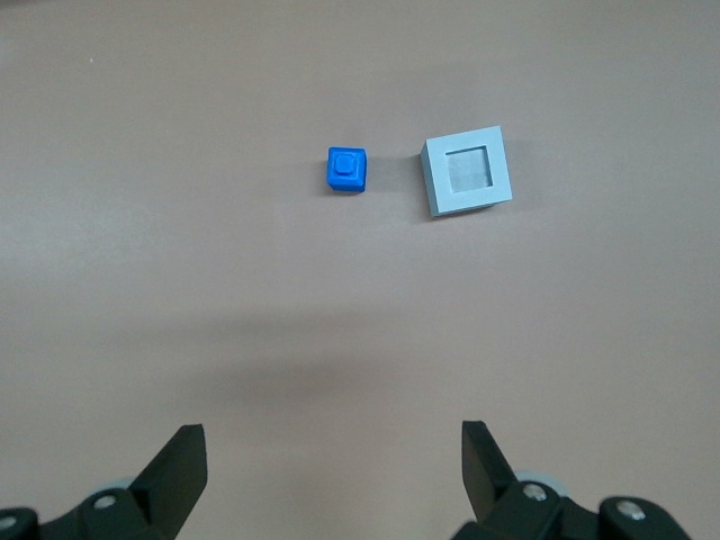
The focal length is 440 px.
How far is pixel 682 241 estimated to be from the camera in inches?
23.34

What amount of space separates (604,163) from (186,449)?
635 mm

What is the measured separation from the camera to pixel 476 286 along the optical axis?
603 millimetres

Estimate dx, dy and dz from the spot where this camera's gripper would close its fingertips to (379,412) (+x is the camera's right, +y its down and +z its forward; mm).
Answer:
(30, 147, 458)

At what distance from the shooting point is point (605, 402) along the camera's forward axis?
0.603 metres

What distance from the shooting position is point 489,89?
594 mm

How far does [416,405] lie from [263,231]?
0.328 meters

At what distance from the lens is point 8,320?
0.629m

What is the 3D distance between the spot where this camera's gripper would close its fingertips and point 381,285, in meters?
0.456

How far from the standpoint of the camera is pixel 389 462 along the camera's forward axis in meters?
0.617

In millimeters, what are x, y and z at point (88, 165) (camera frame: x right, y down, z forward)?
(-396, -150, 615)

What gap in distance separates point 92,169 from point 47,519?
517 mm

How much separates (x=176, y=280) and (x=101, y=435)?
0.256 metres

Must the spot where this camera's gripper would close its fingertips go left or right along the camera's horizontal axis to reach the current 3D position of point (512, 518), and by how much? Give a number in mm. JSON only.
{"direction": "right", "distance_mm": 40}

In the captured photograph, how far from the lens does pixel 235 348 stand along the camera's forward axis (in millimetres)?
617

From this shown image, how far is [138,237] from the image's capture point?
616 millimetres

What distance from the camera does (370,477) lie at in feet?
2.029

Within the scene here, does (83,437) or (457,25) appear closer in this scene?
(457,25)

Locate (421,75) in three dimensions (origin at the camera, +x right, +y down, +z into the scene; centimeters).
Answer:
(7.8, -26.9, 59.6)

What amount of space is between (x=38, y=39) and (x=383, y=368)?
67.5 centimetres

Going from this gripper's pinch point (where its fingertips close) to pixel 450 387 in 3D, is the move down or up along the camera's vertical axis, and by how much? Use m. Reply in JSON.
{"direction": "down", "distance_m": 0.111}

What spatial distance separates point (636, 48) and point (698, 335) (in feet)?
1.326

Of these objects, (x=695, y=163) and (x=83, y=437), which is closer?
(x=695, y=163)

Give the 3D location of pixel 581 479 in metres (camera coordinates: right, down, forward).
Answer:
(0.306, 0.297, 0.609)
